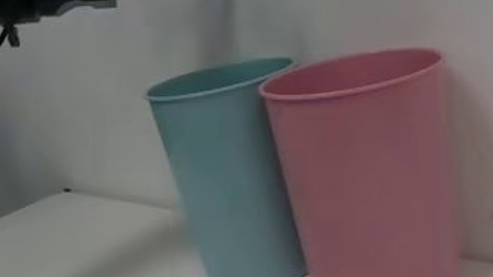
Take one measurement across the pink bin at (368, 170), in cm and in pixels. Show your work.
True span ≈ 13.9 cm
Edge pixels: (295, 211), (451, 170)
Span in pixels = √((451 − 295)² + (211 − 170)²) = 161 px
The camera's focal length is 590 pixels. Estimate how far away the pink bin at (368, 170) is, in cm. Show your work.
Depth = focal length × true span ÷ span in pixels = 590 × 13.9 ÷ 161 = 50.9 cm
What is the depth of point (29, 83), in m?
1.022
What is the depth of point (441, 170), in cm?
49.8
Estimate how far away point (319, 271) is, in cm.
54.6
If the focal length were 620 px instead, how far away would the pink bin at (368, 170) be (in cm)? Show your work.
Depth = focal length × true span ÷ span in pixels = 620 × 13.9 ÷ 161 = 53.5 cm
